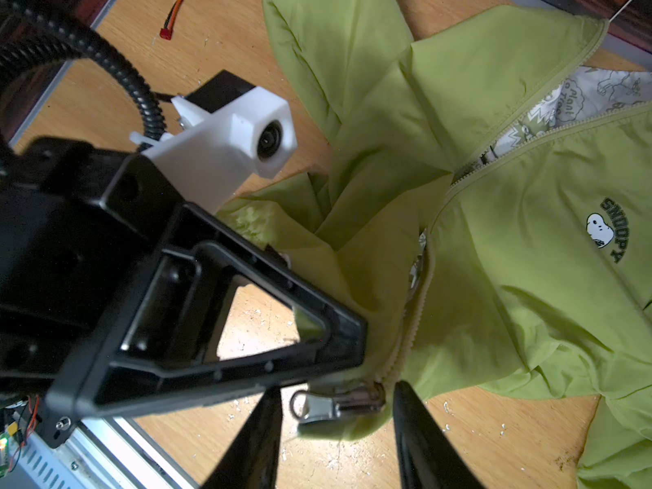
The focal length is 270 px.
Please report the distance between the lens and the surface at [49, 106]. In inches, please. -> around 17.0 in
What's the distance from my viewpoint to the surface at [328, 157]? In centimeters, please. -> around 36.0 cm
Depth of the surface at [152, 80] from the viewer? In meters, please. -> around 0.412 m
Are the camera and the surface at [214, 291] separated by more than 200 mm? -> no
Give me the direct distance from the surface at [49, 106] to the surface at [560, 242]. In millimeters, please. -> around 711 mm
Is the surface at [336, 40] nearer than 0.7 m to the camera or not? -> yes
